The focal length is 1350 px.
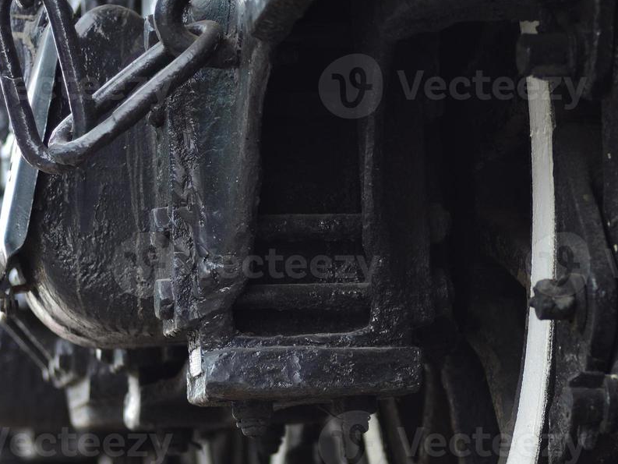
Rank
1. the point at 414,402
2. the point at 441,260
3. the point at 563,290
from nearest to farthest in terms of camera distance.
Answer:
the point at 563,290
the point at 441,260
the point at 414,402

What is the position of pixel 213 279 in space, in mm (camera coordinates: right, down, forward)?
(-158, 80, 2264)

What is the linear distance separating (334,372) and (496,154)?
2.13 feet

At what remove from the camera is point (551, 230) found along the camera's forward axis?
2238 millimetres

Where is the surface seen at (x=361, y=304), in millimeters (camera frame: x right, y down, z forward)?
(90, 125, 2330)

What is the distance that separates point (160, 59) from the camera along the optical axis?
2.30 metres

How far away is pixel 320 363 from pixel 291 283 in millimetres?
164

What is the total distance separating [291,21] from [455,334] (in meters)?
0.76

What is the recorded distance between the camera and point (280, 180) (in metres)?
2.42

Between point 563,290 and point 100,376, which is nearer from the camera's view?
point 563,290

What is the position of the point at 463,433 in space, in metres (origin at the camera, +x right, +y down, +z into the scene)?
(0.32, 0.42, 2.77)

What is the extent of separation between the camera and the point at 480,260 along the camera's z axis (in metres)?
2.74

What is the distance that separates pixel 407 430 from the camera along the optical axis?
313 cm

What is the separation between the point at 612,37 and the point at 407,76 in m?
0.49

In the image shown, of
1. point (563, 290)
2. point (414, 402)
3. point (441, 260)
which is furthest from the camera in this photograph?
point (414, 402)

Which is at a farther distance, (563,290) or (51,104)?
(51,104)

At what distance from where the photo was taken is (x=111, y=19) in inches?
104

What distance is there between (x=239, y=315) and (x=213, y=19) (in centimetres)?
52

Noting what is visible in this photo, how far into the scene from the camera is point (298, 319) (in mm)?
2335

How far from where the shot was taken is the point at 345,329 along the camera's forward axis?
2.34 meters

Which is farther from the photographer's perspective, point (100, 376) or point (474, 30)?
point (100, 376)

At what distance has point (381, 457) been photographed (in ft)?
10.6

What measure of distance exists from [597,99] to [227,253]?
659mm
